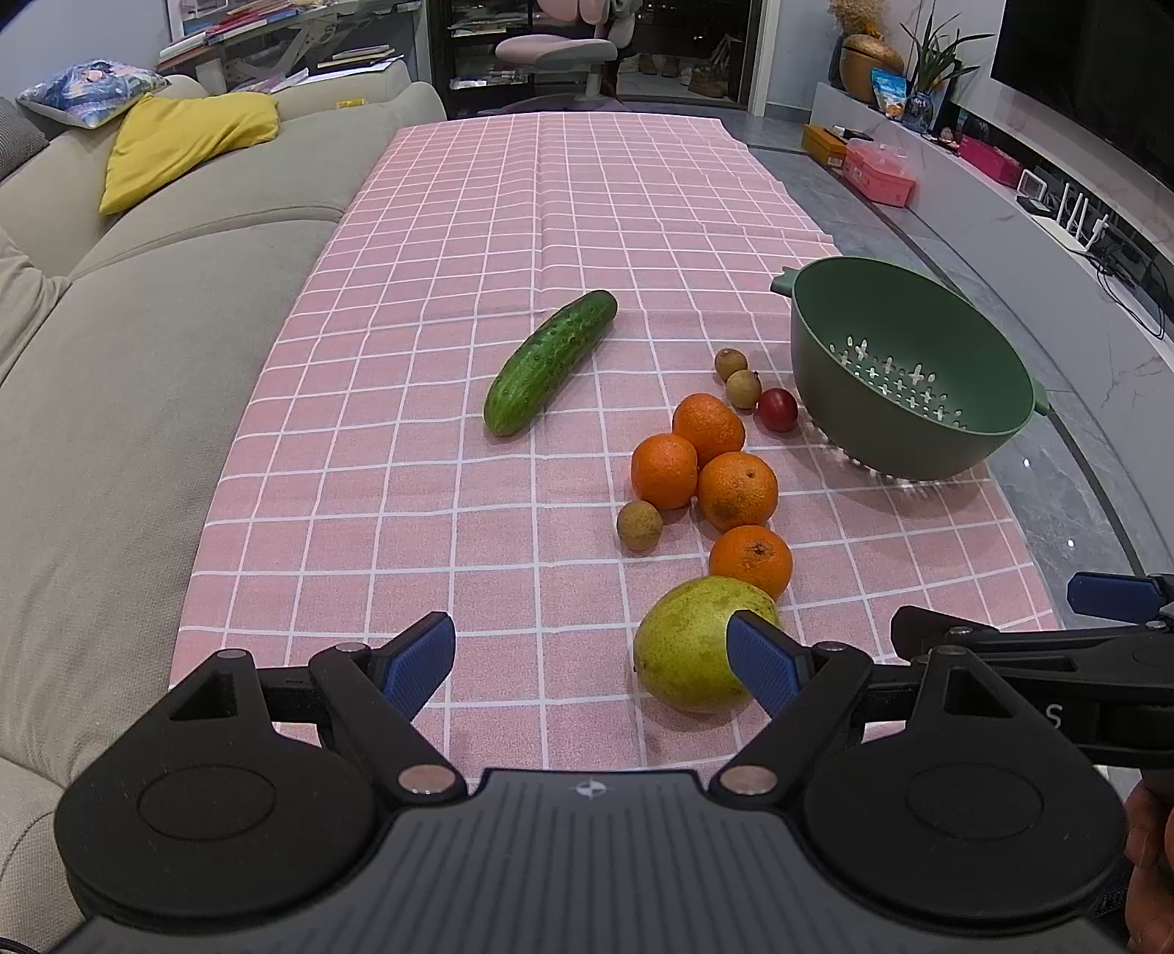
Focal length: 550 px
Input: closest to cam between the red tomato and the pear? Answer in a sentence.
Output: Between the pear and the red tomato, the nearer to the camera turns out to be the pear.
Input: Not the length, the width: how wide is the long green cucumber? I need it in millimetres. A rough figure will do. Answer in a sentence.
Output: A grasp on the long green cucumber requires a jaw opening of about 37 millimetres.
